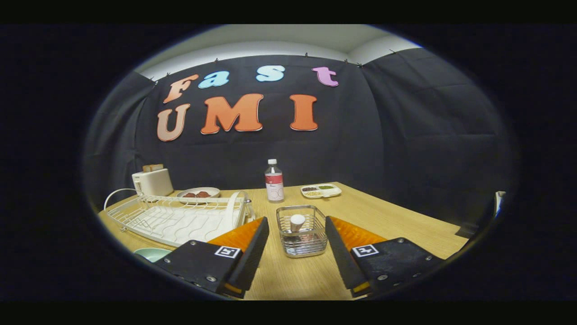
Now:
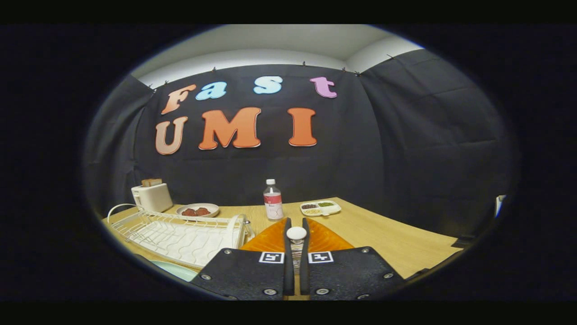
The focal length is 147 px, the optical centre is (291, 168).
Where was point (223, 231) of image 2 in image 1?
[223, 212]
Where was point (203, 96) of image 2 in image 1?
[206, 84]
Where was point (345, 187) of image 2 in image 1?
[345, 171]
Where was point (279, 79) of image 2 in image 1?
[282, 68]
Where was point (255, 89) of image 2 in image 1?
[257, 77]
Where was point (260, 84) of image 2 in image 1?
[262, 73]
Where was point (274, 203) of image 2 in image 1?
[275, 183]
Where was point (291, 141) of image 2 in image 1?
[293, 125]
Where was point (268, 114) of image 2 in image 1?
[270, 100]
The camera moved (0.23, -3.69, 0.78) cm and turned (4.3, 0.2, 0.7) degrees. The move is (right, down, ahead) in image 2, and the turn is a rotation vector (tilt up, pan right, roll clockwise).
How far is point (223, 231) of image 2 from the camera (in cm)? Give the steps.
Match in image 1: (223, 212)
Lens distortion: too large to triangulate
Depth by eye ~ 37.2 cm
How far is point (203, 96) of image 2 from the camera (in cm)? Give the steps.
Match in image 1: (206, 84)
Lens distortion: too large to triangulate
Depth by eye ~ 67.6 cm
